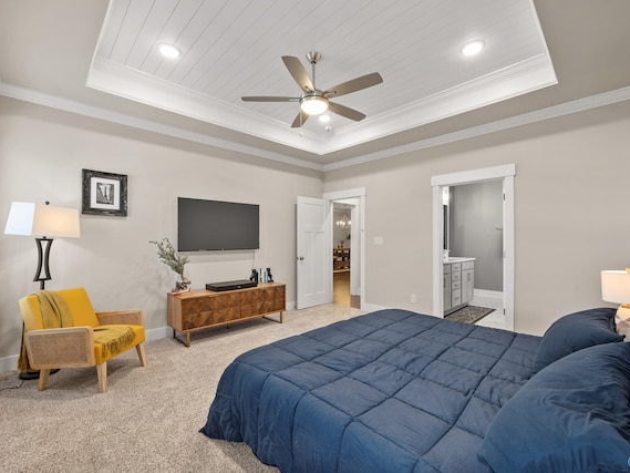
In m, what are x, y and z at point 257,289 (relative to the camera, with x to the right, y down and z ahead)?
(-0.80, 0.75, 4.28)

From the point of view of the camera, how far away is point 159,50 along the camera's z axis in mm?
2838

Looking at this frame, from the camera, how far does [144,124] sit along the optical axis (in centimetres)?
381

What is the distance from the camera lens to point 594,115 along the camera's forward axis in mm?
3087

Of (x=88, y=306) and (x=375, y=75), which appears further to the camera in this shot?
(x=88, y=306)

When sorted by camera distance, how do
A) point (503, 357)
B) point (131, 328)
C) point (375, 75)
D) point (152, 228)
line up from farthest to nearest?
point (152, 228) → point (131, 328) → point (375, 75) → point (503, 357)

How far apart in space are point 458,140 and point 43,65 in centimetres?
451

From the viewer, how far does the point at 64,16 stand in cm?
210

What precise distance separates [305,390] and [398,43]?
284 cm

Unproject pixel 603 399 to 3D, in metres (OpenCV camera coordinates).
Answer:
(0.88, 0.50, 0.90)

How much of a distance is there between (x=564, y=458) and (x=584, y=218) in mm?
3352

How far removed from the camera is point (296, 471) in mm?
1357

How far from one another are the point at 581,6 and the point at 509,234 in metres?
2.35

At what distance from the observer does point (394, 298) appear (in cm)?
478

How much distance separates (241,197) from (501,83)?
3.64 metres

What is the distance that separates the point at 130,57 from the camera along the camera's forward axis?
296 cm

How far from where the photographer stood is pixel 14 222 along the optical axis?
258 centimetres

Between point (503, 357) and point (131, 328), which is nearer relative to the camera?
point (503, 357)

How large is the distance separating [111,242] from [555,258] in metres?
5.05

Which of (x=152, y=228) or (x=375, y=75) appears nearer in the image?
(x=375, y=75)

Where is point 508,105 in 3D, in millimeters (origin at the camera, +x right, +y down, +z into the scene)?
(2134, -1434, 3270)

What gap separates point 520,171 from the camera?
3575 millimetres

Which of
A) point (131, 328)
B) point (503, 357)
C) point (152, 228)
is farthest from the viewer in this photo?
point (152, 228)
